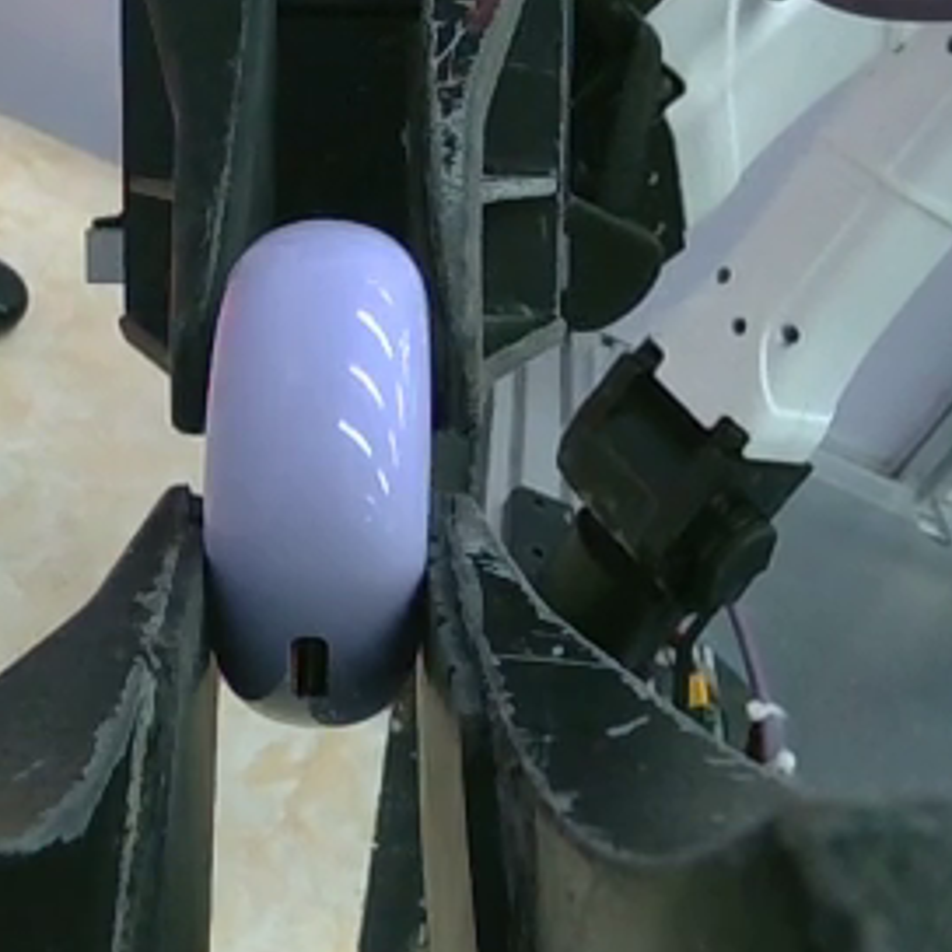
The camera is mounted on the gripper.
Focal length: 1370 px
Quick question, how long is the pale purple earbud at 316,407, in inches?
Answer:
About 1.8 inches.
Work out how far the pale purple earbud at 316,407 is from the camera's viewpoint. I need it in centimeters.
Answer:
11.5 centimeters.
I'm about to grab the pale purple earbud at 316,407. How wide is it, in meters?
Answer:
About 0.019 meters, judging by the image.
